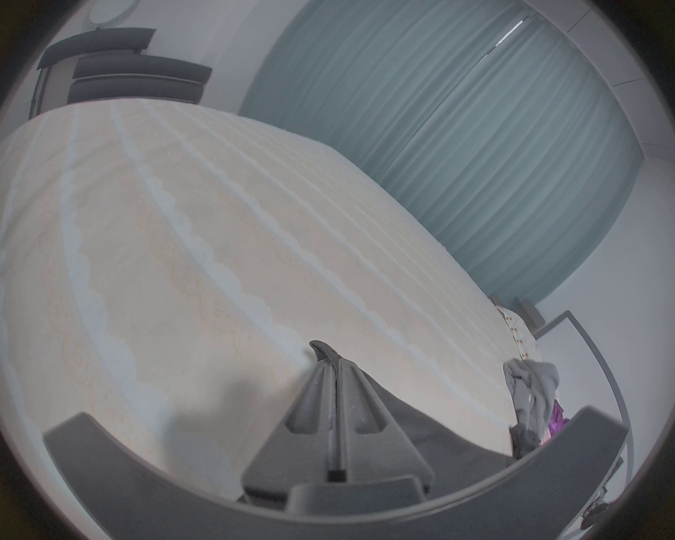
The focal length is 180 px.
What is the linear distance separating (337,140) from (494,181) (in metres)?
1.178

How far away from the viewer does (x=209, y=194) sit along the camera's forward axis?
142 millimetres

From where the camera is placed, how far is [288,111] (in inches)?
48.63

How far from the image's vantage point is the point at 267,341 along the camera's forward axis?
3.89 inches

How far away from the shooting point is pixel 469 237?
3.764 ft

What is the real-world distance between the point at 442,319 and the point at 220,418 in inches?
12.17

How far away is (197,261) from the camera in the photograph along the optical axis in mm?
101

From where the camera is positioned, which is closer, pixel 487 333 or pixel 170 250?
pixel 170 250

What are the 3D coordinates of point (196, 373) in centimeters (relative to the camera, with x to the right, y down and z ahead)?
(-6.7, 4.9, 6.6)

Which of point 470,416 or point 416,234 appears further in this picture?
point 416,234

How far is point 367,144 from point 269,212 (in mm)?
1331

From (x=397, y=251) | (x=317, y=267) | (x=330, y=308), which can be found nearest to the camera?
(x=330, y=308)

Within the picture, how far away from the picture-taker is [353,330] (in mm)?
143

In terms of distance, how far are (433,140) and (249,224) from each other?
1.390 meters

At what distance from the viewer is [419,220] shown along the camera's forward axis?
1247 mm

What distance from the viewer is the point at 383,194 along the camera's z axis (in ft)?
2.627

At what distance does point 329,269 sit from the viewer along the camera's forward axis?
0.176m

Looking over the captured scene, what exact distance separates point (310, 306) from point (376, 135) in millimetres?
1420

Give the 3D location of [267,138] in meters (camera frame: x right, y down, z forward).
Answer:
(-0.172, -0.328, 0.377)

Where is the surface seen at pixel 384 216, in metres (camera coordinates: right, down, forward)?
(0.123, -0.140, 0.458)

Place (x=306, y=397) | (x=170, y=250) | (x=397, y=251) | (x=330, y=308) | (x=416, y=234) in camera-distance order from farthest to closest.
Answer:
(x=416, y=234)
(x=397, y=251)
(x=330, y=308)
(x=170, y=250)
(x=306, y=397)

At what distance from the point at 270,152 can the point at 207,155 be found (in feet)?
0.501

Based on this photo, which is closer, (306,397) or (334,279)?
(306,397)
